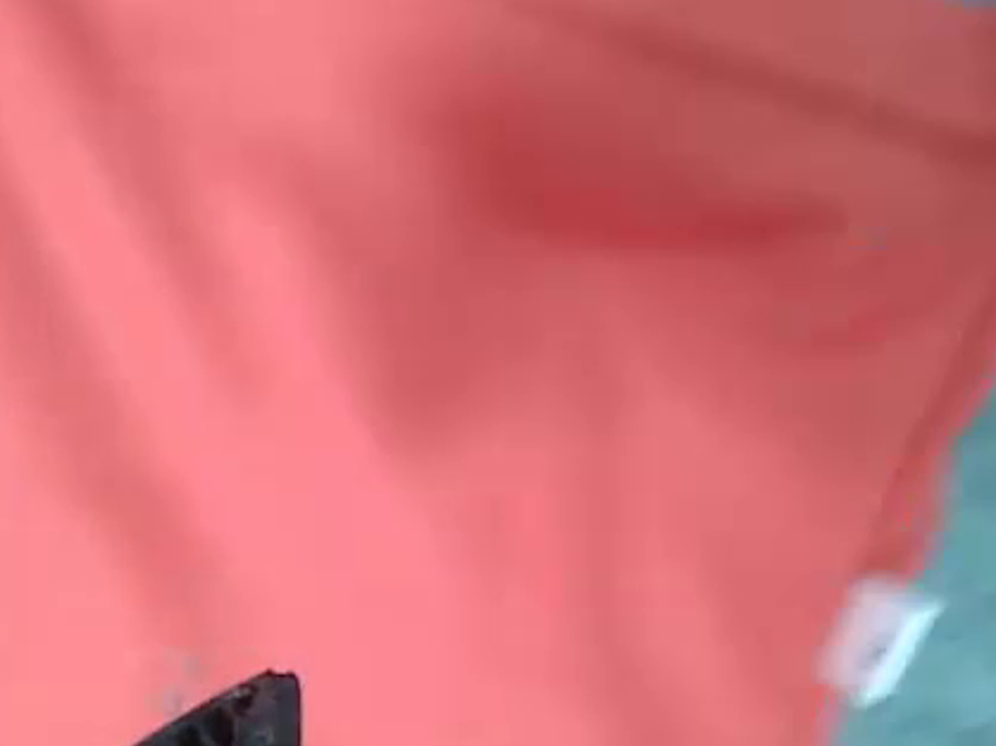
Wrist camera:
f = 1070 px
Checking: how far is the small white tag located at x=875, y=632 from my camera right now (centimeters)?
18.4

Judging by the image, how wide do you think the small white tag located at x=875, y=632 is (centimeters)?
1.4

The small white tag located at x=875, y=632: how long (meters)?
0.022

